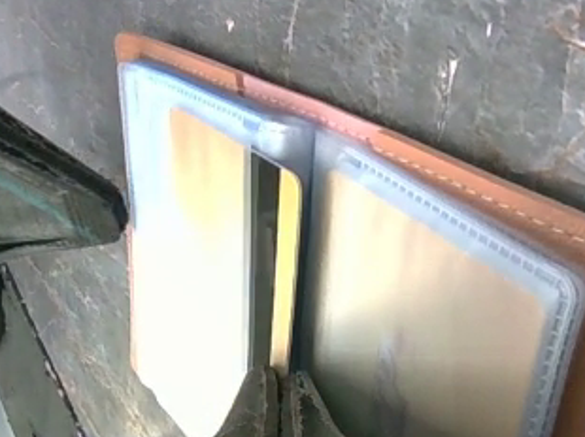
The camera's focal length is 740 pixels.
Question: Checking: how far is the surface at (134,292) from my camera right now in mm?
Answer: 214 mm or so.

Question: Checking: how far is the surface at (325,196) from my camera right now in mm?
Answer: 132 mm or so.

Question: Checking: how far is the surface at (157,59) from my camera right now in mm?
Answer: 188 mm or so.

Question: Checking: how far is the surface at (295,304) from my camera right now in mm?
Answer: 142 mm or so.

Question: Checking: how far is the surface at (136,232) from my camera right now in mm?
Answer: 204 mm or so.

Question: Checking: how far is the surface at (310,61) from my camera right now in mm?
Answer: 140 mm or so.

Question: How far are the surface at (136,232) and the surface at (310,61) from each other in mm?
Answer: Roughly 86 mm in a straight line.

Question: Estimate depth: the surface at (518,89). Answer in mm.
Answer: It's roughly 101 mm from the lens.

